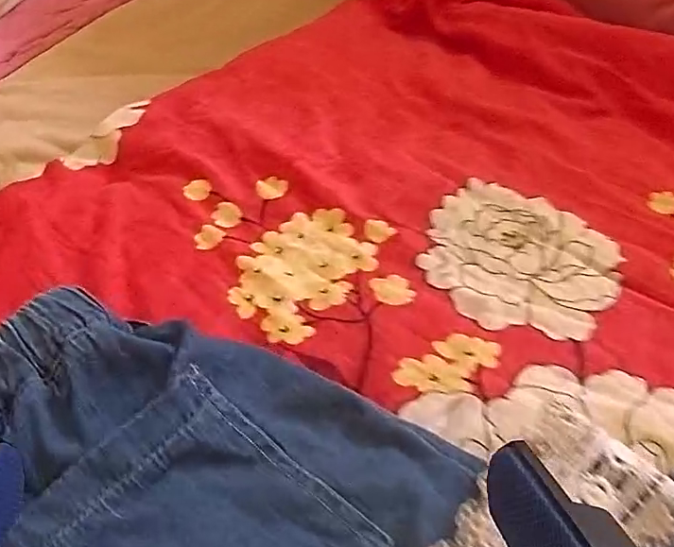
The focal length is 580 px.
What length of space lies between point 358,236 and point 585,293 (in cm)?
12.4

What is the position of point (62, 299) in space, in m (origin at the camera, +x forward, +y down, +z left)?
(0.205, 0.010, 0.104)

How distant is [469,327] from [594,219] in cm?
11.8

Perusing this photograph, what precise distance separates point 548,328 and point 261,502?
0.159m

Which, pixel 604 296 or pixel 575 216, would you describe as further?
pixel 575 216

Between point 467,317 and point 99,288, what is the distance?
0.180 meters

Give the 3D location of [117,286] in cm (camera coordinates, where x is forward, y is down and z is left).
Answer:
(27.6, 0.6, 10.9)

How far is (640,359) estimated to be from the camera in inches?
9.82

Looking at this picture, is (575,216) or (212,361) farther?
(575,216)

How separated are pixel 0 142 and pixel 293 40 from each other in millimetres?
259

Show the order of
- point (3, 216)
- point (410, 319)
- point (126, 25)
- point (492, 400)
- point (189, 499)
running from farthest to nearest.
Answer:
point (126, 25)
point (3, 216)
point (410, 319)
point (492, 400)
point (189, 499)

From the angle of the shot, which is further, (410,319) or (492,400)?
(410,319)

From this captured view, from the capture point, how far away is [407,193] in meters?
0.332

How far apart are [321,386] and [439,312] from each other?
0.081 metres

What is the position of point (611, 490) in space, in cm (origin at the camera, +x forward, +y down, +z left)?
(17.1, 7.1, -9.4)

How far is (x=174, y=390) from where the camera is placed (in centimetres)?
18.4

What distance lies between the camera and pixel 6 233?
0.301 m

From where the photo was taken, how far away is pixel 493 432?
225 millimetres

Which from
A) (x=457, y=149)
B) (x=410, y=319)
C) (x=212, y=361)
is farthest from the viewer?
(x=457, y=149)

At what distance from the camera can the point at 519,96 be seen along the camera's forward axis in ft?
1.348

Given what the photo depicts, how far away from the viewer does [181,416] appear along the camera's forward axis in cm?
18.2

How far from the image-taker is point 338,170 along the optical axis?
0.344m

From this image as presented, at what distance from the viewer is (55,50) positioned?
0.554m
